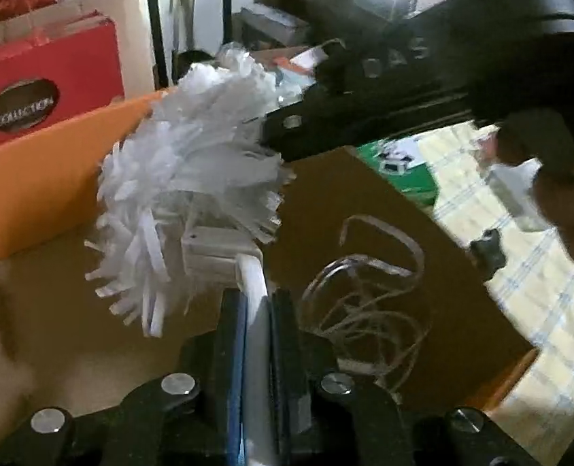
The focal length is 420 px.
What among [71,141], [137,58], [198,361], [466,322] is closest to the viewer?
[198,361]

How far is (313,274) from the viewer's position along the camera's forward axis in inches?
11.60

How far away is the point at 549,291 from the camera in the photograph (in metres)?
0.31

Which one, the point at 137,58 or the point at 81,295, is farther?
the point at 137,58

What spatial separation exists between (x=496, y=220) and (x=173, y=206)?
0.33 meters

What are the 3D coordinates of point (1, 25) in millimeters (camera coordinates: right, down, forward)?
(-368, -264, 395)

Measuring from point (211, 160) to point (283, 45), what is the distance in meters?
0.93

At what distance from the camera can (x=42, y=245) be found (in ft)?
0.96

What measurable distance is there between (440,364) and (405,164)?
185mm

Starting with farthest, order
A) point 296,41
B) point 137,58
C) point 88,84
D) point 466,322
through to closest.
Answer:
point 296,41 → point 137,58 → point 88,84 → point 466,322

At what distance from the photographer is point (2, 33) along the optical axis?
0.40 m

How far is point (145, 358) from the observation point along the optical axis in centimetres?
24.2

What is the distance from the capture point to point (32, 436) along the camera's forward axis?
0.06 metres

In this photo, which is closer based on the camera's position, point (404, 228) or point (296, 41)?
point (404, 228)

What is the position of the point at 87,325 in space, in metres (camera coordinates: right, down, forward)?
(-0.132, 0.064, 0.251)

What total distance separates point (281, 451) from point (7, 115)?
0.52m

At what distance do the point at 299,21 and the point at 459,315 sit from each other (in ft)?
3.15

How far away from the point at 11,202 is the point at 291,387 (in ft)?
0.93

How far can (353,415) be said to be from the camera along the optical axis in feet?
0.23

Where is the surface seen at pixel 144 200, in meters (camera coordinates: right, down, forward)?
(-0.053, -0.012, 0.148)

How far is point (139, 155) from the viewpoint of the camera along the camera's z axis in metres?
0.15

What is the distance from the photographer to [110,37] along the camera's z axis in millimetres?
469

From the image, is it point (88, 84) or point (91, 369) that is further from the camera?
point (88, 84)
